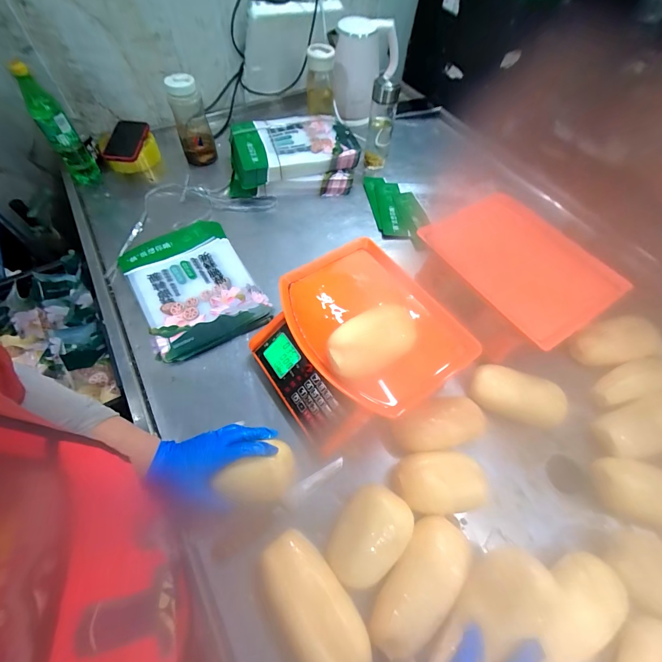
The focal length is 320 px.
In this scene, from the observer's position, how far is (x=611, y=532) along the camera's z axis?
434 millimetres

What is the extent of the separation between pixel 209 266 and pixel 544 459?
0.698m

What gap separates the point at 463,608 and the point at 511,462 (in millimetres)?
218

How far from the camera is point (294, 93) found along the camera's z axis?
998mm

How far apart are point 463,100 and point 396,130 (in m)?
0.229

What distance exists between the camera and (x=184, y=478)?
0.432m

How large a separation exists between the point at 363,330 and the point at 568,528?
0.401m

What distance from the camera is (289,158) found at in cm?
77.9

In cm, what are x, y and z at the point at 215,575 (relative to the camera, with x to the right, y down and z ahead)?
(-15.7, 33.2, 43.8)

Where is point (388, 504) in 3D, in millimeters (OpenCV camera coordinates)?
(73, 220, 410)

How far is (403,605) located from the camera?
1.261 feet

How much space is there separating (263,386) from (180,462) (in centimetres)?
18.2

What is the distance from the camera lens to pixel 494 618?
35.1 cm

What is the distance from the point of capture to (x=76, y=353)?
565 mm

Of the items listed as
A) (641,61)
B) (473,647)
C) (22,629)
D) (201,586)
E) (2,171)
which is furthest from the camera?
(641,61)

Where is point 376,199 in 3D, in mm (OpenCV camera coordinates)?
(115, -333, 815)

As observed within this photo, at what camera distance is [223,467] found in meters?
0.445

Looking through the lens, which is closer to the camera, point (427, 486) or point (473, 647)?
point (473, 647)

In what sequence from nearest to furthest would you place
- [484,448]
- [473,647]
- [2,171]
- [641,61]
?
[473,647], [484,448], [2,171], [641,61]

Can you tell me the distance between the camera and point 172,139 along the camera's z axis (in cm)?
87.6

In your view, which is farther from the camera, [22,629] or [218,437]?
[218,437]

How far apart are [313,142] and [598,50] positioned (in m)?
0.931

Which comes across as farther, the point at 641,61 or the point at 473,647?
the point at 641,61
